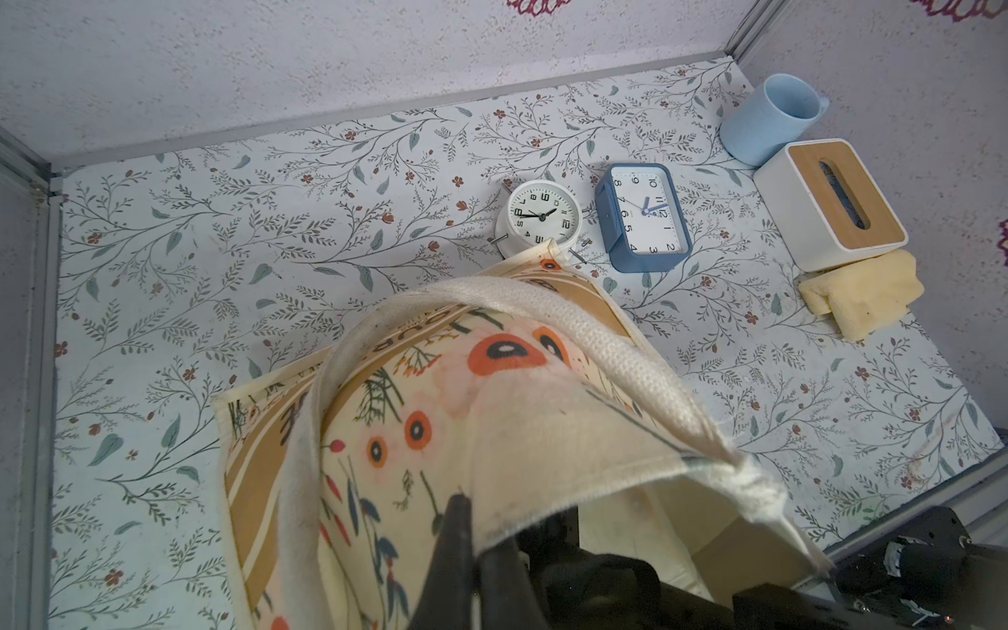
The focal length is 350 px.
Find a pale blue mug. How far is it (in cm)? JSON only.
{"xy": [768, 117], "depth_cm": 52.5}
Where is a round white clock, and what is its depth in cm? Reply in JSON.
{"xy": [546, 215], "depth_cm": 45.0}
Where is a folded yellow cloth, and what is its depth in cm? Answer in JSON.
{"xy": [863, 293], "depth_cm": 49.7}
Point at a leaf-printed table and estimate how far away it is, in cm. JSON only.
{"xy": [218, 247], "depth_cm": 43.7}
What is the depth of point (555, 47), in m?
0.584
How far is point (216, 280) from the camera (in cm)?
42.4
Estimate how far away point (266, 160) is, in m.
0.481
